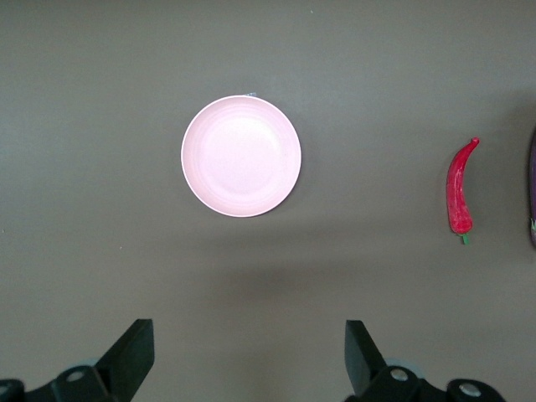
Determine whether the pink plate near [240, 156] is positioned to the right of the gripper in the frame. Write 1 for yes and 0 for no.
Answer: 0
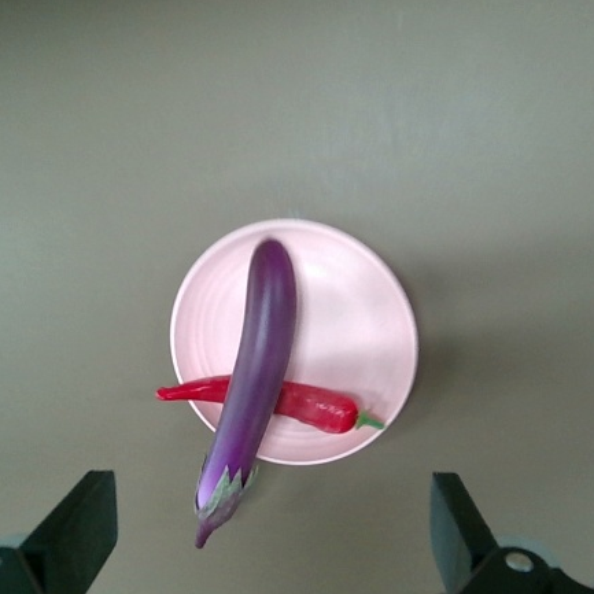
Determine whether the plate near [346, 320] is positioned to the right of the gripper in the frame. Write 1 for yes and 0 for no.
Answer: 1
